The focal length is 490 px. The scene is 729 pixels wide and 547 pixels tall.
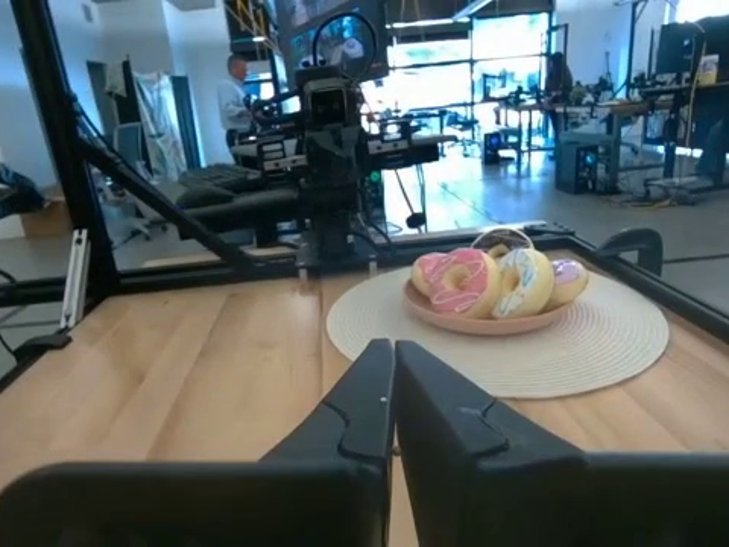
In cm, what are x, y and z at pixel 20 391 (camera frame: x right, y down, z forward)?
(-35.2, 12.0, 49.1)

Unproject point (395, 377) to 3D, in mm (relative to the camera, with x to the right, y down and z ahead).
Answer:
(5, 18, 87)

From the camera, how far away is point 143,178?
0.736 m

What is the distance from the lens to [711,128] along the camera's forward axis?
4.329 meters

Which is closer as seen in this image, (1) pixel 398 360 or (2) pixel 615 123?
(1) pixel 398 360

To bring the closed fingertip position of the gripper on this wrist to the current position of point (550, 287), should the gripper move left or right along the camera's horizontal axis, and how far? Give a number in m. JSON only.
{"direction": "right", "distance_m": 0.178}

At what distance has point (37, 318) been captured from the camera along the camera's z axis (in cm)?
68.3

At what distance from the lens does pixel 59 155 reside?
0.668 metres

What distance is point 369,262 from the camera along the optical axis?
745 millimetres

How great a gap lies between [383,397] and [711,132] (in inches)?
210.22

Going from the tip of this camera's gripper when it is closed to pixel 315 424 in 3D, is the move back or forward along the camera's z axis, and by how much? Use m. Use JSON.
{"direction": "back", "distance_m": 0.042}

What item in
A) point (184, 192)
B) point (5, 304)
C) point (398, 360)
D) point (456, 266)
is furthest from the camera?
point (184, 192)

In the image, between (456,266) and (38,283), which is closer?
(456,266)

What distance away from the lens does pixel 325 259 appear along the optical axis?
74.7cm

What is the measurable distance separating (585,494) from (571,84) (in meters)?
5.767

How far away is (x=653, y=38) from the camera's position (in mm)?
4630

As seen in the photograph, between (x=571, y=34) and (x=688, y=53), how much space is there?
46.34 inches

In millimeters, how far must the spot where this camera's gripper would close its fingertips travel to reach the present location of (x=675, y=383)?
407

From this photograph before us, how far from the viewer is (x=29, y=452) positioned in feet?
1.298

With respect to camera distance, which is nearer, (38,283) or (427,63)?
(38,283)

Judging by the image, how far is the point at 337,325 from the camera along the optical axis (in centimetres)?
57.0

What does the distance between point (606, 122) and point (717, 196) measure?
114.5 centimetres

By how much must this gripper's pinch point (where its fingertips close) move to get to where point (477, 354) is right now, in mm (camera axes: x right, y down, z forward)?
(102, 59, 373)

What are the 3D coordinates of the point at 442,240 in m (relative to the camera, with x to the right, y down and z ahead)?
(0.124, -0.052, 0.797)

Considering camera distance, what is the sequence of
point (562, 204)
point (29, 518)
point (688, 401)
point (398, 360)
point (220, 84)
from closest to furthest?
1. point (29, 518)
2. point (398, 360)
3. point (688, 401)
4. point (562, 204)
5. point (220, 84)

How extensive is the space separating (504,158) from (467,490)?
18.537 feet

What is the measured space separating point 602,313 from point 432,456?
52.7cm
